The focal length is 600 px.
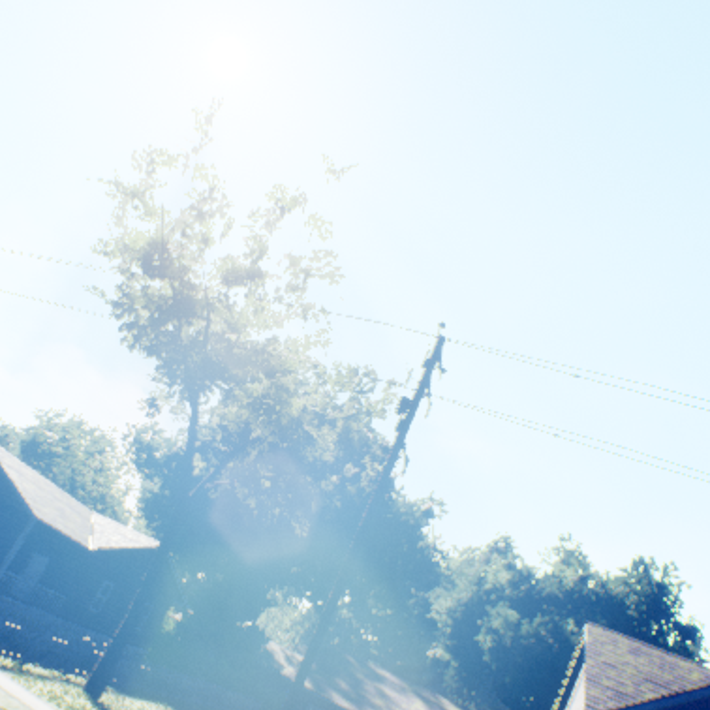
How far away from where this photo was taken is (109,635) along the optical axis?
2959 cm

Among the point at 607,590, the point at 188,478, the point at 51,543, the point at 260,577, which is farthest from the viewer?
the point at 607,590

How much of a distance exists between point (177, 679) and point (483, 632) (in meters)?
31.5

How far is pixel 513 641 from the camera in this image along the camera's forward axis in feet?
169

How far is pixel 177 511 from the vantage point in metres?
22.1

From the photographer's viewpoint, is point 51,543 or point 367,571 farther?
point 367,571

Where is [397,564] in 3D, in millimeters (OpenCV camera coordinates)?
(3456, 19193, 53771)

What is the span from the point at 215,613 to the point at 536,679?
89.4ft

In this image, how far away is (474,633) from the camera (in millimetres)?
56904

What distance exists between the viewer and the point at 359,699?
2233 cm

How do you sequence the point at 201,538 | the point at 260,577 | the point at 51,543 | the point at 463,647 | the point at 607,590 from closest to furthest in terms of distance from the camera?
the point at 51,543 < the point at 201,538 < the point at 260,577 < the point at 463,647 < the point at 607,590

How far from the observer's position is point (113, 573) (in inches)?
1134

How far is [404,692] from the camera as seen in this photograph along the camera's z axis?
25.2 meters

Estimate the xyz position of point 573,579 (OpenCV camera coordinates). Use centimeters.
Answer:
(2275, 2460, 6702)

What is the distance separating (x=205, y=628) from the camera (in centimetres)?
4526

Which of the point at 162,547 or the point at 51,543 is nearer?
the point at 162,547

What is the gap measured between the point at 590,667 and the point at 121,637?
59.4ft

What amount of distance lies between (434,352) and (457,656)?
166 ft

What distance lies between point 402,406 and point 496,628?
42.9m

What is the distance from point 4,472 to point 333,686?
54.1ft

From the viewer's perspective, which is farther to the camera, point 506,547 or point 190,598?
point 506,547

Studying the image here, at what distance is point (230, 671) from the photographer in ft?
140

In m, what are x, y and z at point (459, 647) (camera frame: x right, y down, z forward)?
(9.33, 27.57, 55.89)
